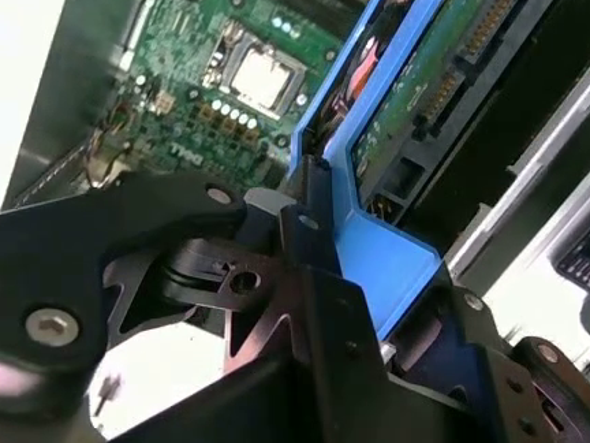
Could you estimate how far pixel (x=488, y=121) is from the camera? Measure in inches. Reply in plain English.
The estimated depth of pixel (x=488, y=121) from the camera is 4.9 inches.

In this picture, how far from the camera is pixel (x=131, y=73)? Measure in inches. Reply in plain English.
Pixel (x=131, y=73) has a depth from the camera of 16.2 inches.

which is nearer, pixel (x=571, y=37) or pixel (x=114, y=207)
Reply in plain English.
Between pixel (x=571, y=37) and pixel (x=114, y=207), the one closer to the camera is pixel (x=114, y=207).

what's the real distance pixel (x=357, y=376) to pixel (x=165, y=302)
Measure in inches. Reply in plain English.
The straight-line distance between pixel (x=357, y=376) and pixel (x=165, y=302) is 1.7 inches.

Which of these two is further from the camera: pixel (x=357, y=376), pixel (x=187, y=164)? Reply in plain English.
Of pixel (x=357, y=376) and pixel (x=187, y=164), the more distant from the viewpoint is pixel (x=187, y=164).

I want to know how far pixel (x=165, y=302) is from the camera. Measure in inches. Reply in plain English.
The distance between the lens and pixel (x=165, y=302) is 4.1 inches.

